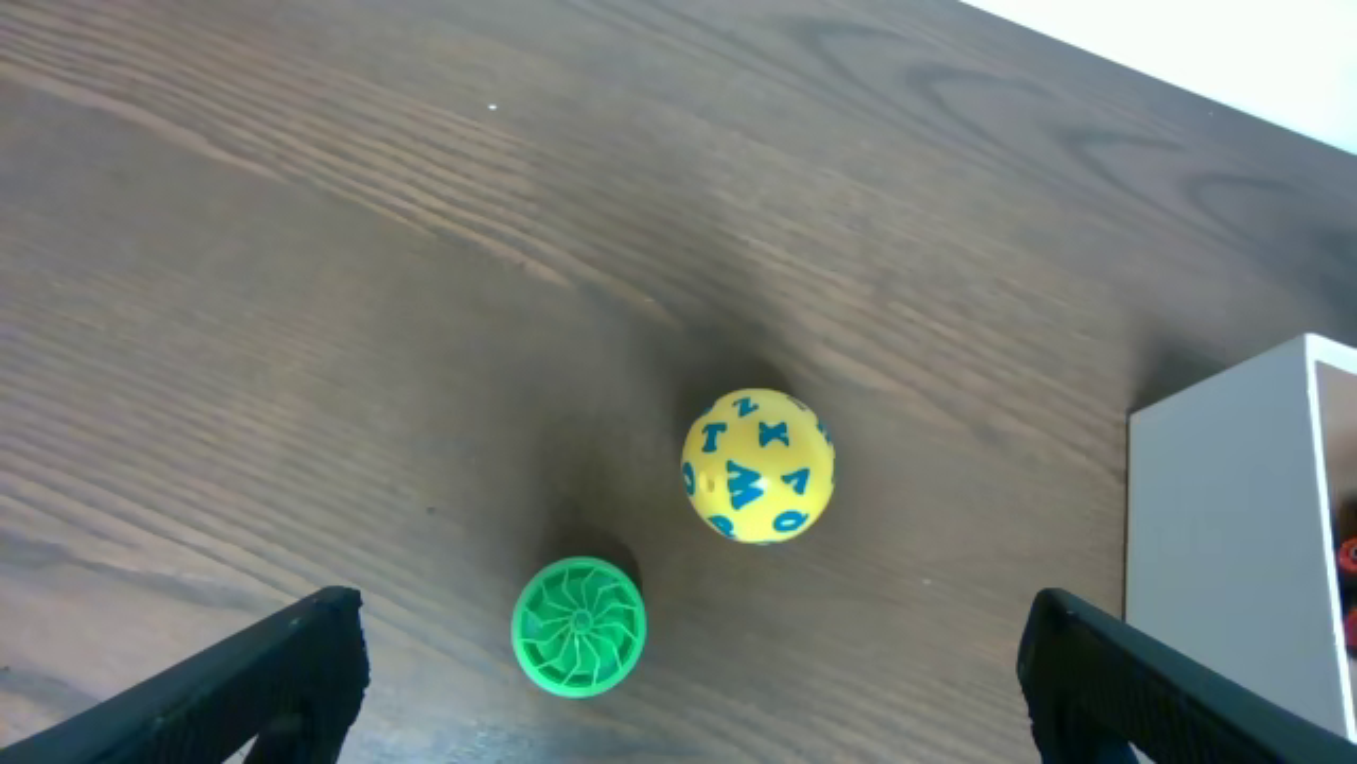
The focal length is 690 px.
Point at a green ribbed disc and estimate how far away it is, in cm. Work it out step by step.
Location: (577, 624)
Endpoints: (578, 557), (578, 697)
Span in the image = 697 - 557 = 140 px
Actual span ~ 5.1 cm
Distance from the camera = focal length * actual span / span in the image = 690 * 5.1 / 140 = 25.1 cm
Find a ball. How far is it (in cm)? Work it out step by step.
Location: (758, 467)
Endpoints: (681, 465), (834, 465)
Span in the image = 834 - 681 = 153 px
Actual span ~ 6.1 cm
Distance from the camera = focal length * actual span / span in the image = 690 * 6.1 / 153 = 27.5 cm
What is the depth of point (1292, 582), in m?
0.259
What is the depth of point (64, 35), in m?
0.359
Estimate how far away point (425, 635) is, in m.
0.276
